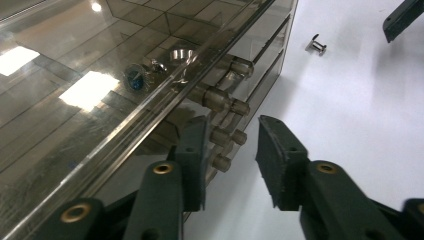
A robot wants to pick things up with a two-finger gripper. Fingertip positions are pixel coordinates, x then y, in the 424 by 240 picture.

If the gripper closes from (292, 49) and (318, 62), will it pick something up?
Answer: No

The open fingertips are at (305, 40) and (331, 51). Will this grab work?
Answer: Yes

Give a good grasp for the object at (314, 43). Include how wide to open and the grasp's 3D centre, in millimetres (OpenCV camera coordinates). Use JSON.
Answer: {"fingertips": [[304, 40], [330, 52]], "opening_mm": 33, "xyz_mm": [124, -87, 255]}

